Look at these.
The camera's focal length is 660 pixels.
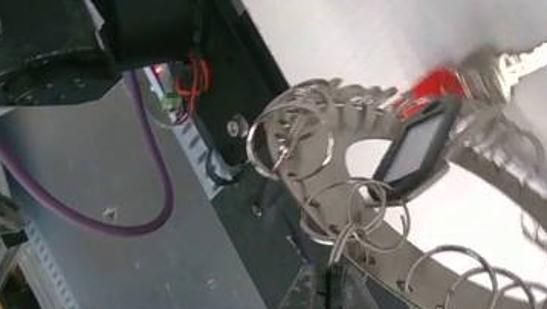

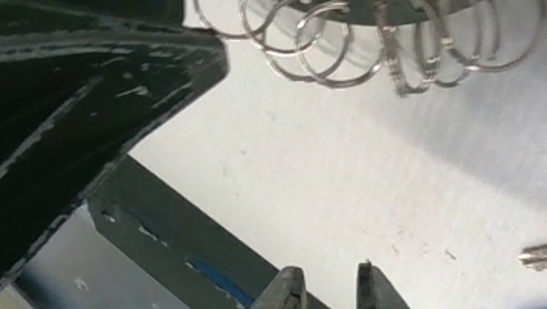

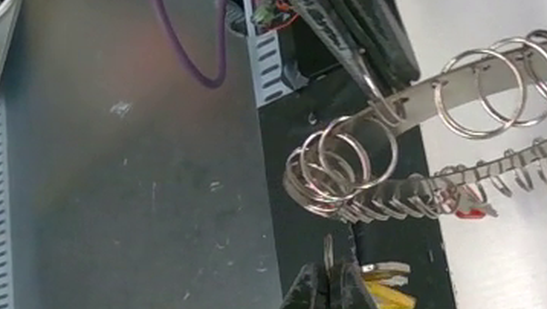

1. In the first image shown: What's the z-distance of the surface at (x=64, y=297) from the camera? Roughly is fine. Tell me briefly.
Somewhere near 74 cm.
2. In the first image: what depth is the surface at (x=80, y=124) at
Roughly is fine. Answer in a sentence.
The camera is 58 cm from the surface at (x=80, y=124).
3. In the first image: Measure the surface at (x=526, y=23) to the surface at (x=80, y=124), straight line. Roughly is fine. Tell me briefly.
About 42 cm apart.
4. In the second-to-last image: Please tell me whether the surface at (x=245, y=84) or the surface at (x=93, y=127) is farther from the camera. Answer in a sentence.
The more distant is the surface at (x=245, y=84).
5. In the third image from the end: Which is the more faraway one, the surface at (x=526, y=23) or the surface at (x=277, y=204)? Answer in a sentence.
The surface at (x=277, y=204) is deeper.
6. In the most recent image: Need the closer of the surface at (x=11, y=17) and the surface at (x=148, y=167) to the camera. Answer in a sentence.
The surface at (x=148, y=167) is closer.
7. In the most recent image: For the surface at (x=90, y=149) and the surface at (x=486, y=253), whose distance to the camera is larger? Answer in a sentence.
That's the surface at (x=90, y=149).
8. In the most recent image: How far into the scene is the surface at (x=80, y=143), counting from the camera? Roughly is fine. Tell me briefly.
Looks like 64 cm.
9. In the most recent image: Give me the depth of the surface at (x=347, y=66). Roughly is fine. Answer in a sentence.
The surface at (x=347, y=66) sits about 18 cm away.
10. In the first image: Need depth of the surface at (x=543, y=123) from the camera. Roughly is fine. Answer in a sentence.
The surface at (x=543, y=123) sits about 25 cm away.
